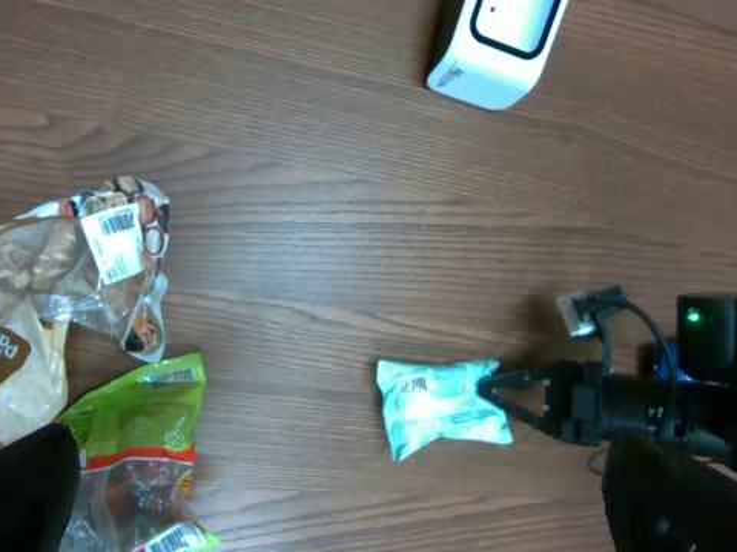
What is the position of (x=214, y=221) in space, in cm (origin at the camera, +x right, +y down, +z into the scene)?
(-13.1, -4.6, 41.3)

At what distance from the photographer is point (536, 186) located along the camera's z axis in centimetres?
51.7

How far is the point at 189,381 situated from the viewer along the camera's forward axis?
1.285 feet

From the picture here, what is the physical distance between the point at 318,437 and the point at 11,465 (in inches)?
15.10

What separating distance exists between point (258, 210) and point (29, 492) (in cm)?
36.3

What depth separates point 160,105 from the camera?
0.402m

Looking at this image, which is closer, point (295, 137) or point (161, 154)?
point (161, 154)

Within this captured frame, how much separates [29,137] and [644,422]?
0.525 meters

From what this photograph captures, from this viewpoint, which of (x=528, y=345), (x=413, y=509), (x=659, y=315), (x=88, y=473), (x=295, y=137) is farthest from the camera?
(x=659, y=315)

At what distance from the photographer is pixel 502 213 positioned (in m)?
0.504

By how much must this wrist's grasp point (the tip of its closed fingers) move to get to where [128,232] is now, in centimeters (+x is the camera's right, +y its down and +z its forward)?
(-16.0, -6.5, 24.1)

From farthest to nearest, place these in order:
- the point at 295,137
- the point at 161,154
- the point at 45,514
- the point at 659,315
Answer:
the point at 659,315, the point at 295,137, the point at 161,154, the point at 45,514

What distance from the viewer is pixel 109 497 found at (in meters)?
0.338

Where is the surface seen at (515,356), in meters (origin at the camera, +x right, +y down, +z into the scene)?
(0.144, 0.080, 0.504)

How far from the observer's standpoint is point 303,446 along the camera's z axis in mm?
434

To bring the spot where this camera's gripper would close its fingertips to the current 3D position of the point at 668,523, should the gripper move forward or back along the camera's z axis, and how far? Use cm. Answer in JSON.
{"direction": "back", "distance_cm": 2.1}

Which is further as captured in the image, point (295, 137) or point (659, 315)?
point (659, 315)

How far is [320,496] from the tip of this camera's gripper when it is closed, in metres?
0.381

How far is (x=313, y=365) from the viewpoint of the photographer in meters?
0.439

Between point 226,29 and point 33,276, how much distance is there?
10.18 inches

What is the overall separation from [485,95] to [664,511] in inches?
17.85

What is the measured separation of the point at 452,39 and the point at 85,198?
0.319 meters

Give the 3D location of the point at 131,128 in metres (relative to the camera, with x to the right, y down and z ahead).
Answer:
(-0.194, -0.121, 0.394)

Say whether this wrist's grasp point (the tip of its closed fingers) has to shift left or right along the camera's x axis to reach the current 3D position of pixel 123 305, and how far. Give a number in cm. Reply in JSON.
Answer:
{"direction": "left", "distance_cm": 17.2}

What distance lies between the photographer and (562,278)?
20.64 inches

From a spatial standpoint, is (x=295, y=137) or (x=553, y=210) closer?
(x=295, y=137)

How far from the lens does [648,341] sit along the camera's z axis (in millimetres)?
558
